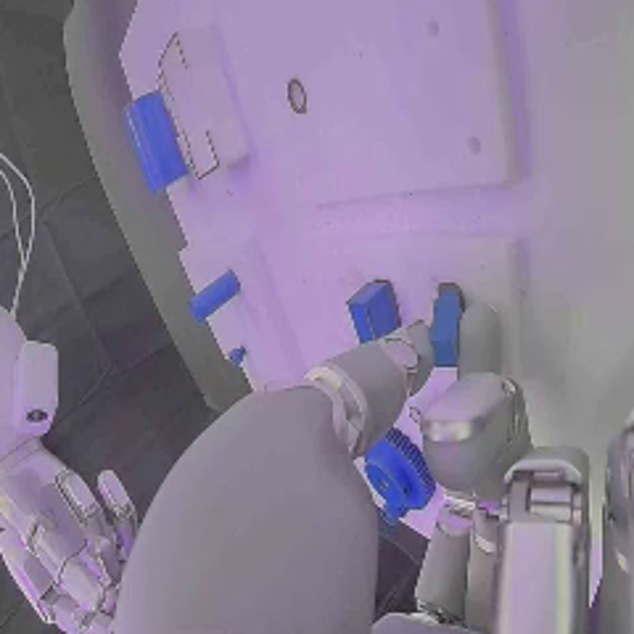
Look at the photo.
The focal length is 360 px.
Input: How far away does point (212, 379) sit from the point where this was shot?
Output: Seen from the camera, point (212, 379) lies at a depth of 632 mm.
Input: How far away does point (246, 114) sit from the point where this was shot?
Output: Seen from the camera, point (246, 114) lies at a depth of 201 mm.
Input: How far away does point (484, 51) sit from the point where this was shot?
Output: Seen from the camera, point (484, 51) lies at a depth of 88 mm.
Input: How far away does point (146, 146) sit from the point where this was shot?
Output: Seen from the camera, point (146, 146) lies at a depth of 273 mm.
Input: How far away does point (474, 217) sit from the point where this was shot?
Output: Seen from the camera, point (474, 217) lies at a depth of 120 mm.
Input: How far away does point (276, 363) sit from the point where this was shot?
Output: Seen from the camera, point (276, 363) lies at a depth of 297 mm.
